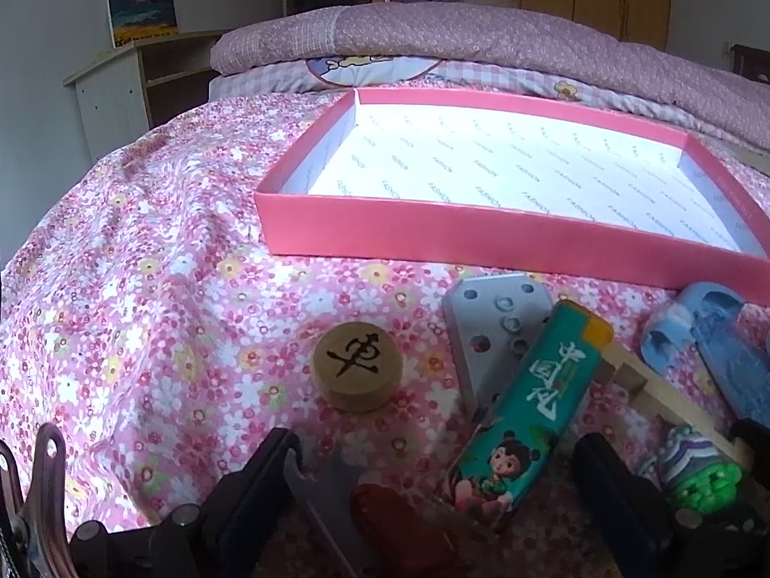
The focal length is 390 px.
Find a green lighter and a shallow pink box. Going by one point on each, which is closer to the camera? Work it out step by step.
Green lighter: pixel (529, 410), depth ≈ 10.9 cm
Shallow pink box: pixel (514, 240), depth ≈ 15.2 cm
Compare the depths: 10.9 < 15.2
Closer: green lighter
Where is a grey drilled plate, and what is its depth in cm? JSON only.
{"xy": [494, 319], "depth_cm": 14.2}
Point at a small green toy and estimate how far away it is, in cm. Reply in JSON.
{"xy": [700, 467], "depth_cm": 9.4}
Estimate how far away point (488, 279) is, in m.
0.153
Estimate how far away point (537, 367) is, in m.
0.116
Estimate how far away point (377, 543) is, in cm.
8.8
